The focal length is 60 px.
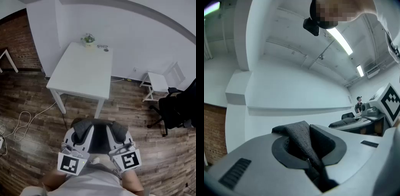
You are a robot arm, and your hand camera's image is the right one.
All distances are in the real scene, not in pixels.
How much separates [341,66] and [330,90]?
1429 mm

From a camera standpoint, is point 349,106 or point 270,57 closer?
point 270,57

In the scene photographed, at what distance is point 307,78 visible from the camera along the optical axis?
1965 mm

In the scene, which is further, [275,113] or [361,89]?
[361,89]

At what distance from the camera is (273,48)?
1421 millimetres

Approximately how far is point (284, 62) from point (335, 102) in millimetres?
2455

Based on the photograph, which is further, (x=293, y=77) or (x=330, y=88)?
(x=330, y=88)

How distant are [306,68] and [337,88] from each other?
1918 mm

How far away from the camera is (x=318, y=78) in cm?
229.1

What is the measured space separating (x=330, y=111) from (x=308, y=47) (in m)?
2.46

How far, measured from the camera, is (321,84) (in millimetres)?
2215

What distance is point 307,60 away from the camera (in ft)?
6.43

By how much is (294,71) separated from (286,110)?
1216 millimetres

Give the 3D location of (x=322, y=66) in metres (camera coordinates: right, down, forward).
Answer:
(0.880, -1.355, 2.235)

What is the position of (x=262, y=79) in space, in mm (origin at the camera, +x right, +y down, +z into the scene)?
(-934, -427, 1208)

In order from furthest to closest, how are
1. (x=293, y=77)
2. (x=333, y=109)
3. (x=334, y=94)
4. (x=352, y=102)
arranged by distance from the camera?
(x=352, y=102) > (x=334, y=94) > (x=333, y=109) > (x=293, y=77)

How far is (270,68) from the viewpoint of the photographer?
1411mm

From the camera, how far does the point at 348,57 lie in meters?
1.81

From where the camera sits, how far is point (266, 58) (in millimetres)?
1478

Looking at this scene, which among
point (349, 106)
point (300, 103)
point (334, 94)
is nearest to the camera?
point (300, 103)

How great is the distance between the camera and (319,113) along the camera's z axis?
1.77 m

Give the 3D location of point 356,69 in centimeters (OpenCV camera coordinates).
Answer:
(319.6, -166.9, 236.6)

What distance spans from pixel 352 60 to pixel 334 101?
7.498 ft
